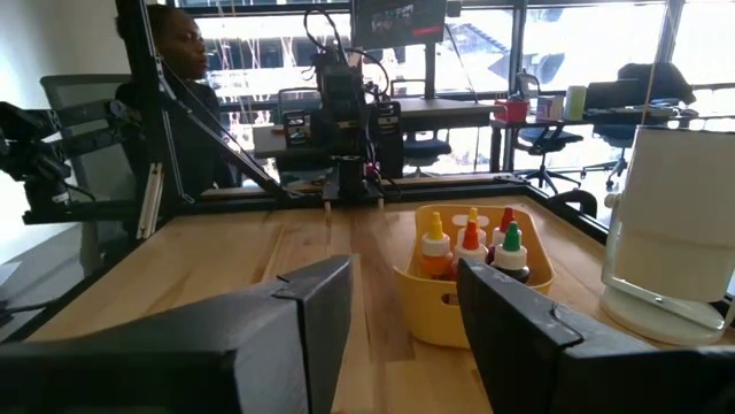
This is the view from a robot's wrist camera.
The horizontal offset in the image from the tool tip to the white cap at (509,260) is 107 mm to the right.
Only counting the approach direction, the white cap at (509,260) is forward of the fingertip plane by 194 mm.
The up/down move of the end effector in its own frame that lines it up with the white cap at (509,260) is 100 mm down.
